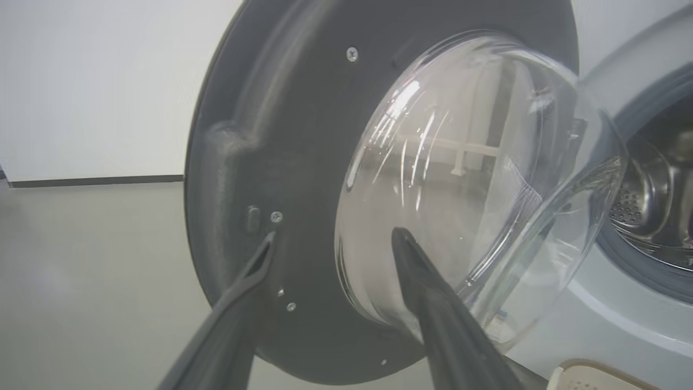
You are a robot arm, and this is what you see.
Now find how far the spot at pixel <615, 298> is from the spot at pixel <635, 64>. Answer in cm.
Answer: About 35.9cm.
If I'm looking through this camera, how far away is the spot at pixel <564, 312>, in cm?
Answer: About 47.0cm.
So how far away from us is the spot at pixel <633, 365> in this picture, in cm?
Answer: About 41.8cm.
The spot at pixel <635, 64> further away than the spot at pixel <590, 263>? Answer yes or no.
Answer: No.
